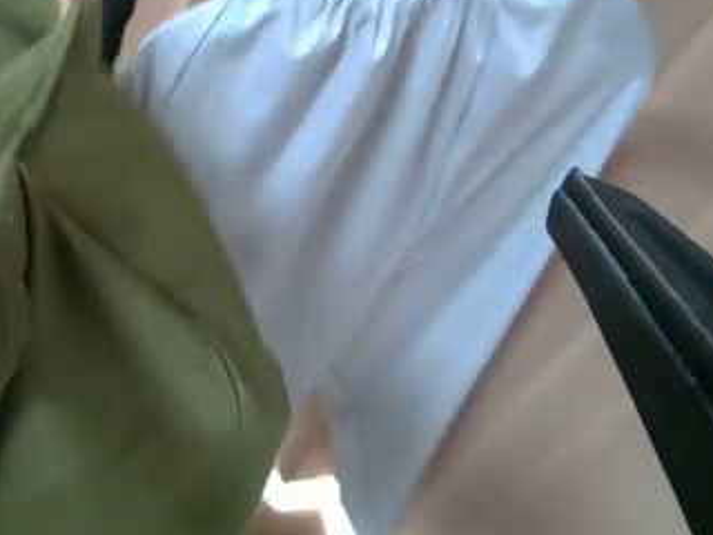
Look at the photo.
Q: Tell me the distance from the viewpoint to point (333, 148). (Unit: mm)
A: 464
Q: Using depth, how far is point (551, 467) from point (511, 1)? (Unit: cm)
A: 66.6
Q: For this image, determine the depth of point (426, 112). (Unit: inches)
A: 19.3
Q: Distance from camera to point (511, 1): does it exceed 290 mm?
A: Yep
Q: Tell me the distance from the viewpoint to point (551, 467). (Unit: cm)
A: 96.3
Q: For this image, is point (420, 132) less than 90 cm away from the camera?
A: Yep
